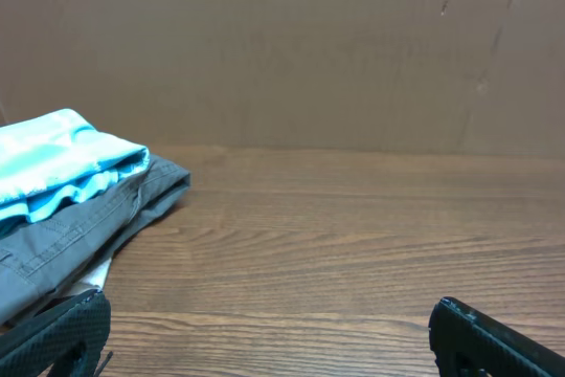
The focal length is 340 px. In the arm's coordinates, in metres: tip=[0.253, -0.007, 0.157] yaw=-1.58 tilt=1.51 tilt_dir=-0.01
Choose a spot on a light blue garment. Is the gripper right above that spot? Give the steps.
Light blue garment: at (22, 169)
Spot straight below the gripper: below the picture
Error right in the picture ≈ -0.230 m
Error up in the picture ≈ 0.214 m
Picture right, in the arm's axes = (cos(yaw), sin(yaw)) = (cos(-1.58), sin(-1.58)) = (-0.009, -1.000)
Picture up, in the arm's axes = (-sin(yaw), cos(yaw)) = (1.000, -0.009)
Move = error right · picture right + error up · picture up = -0.230 · (-0.009, -1.000) + 0.214 · (1.000, -0.009) = (0.216, 0.228) m
New position = tip + move = (0.253, -0.007) + (0.216, 0.228) = (0.469, 0.221) m
Length of the move = √(0.216² + 0.228²) = 0.314 m
Lined up (within 0.02 m)? 0.314 ≥ 0.02, so no
